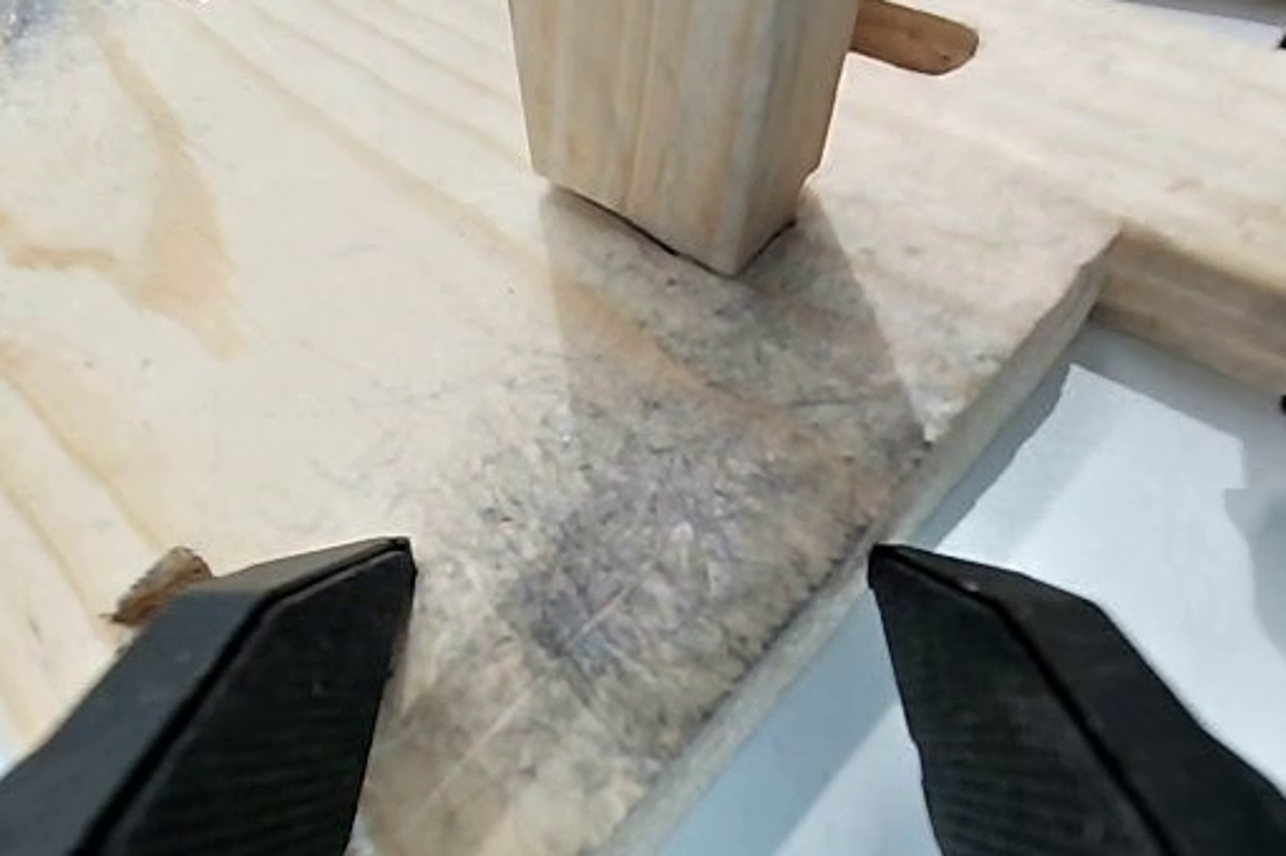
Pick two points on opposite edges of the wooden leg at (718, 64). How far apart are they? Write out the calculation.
Physical size ≈ 4.3 cm
Endpoints: (519, 64), (841, 64)
Size in pixels = 841 - 519 = 322 px
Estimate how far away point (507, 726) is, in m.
0.089
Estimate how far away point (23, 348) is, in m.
0.131
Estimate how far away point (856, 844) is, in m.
0.101
